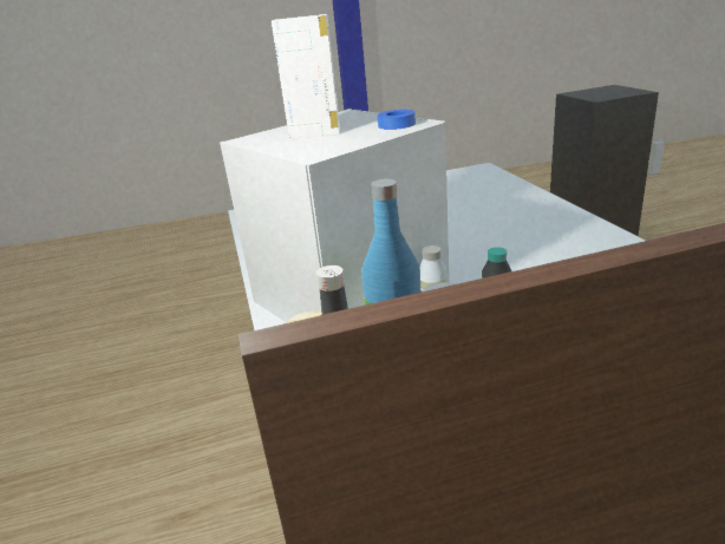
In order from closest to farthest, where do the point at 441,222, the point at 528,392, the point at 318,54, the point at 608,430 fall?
1. the point at 528,392
2. the point at 608,430
3. the point at 318,54
4. the point at 441,222

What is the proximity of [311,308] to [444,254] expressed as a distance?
0.270 meters

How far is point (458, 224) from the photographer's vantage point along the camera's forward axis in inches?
51.36

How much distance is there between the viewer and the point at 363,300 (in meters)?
0.896

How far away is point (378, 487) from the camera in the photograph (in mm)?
324

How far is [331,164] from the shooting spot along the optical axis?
0.775 metres

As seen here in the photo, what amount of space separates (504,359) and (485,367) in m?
0.012

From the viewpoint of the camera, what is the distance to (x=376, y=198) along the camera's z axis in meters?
0.668

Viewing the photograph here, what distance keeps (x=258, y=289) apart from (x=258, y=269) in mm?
50

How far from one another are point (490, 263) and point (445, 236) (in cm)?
12.0

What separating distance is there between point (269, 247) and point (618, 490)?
0.658 m

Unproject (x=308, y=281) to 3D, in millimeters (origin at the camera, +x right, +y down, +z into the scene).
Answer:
(-84, 15, 863)

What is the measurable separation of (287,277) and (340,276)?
310 millimetres

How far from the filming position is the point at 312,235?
0.803m

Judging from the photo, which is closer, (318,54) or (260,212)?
(318,54)

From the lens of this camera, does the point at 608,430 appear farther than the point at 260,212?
No

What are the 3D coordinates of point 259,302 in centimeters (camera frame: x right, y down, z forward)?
(-19.5, 5.8, 104.4)

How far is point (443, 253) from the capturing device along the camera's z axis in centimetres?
99.5

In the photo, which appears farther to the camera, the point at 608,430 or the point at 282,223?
the point at 282,223

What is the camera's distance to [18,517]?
1634 millimetres

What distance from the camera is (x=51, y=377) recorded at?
7.463 ft

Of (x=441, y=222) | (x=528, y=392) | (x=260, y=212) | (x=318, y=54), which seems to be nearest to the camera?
(x=528, y=392)

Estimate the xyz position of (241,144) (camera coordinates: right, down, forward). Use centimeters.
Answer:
(-19.6, -20.6, 89.8)
